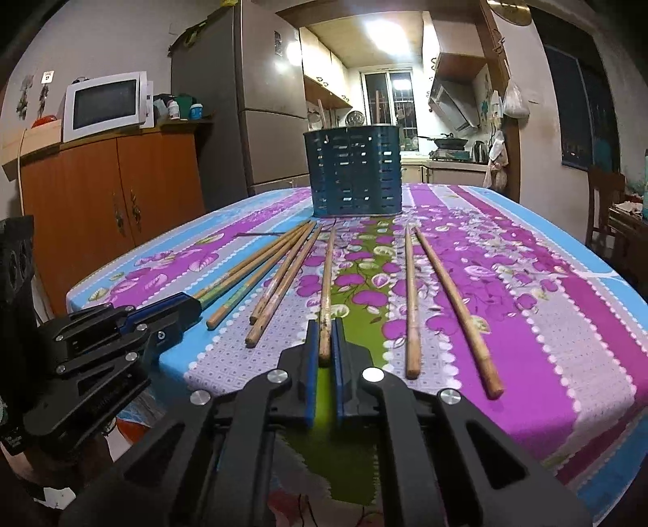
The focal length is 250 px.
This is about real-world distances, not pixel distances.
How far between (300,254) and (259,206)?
37.6 cm

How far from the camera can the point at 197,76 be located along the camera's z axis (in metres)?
0.88

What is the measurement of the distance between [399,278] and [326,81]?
2743 mm

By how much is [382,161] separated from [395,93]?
12.079 feet

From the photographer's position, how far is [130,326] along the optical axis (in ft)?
0.38

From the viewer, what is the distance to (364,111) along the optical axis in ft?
10.26

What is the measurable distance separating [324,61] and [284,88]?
1.64m

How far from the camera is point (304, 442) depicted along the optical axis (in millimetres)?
84

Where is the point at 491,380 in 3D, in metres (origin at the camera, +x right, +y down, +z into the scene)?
(0.074, 0.050, 0.084)

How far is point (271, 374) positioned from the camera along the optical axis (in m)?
0.08

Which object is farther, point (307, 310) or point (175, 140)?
point (175, 140)

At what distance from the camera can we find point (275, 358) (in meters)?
0.12

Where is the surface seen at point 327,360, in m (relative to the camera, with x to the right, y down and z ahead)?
(0.001, 0.045, 0.115)

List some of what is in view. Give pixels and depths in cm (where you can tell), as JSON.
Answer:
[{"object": "dark blue slotted utensil holder", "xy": [357, 170], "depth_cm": 34.3}, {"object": "orange cabinet", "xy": [114, 195]}, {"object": "microwave", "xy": [105, 106]}]

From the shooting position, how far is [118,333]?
0.372 ft

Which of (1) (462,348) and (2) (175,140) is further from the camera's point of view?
(2) (175,140)

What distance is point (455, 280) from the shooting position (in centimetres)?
17.5

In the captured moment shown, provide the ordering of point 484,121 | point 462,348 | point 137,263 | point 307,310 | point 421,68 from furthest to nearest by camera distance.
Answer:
point 421,68 → point 484,121 → point 137,263 → point 307,310 → point 462,348
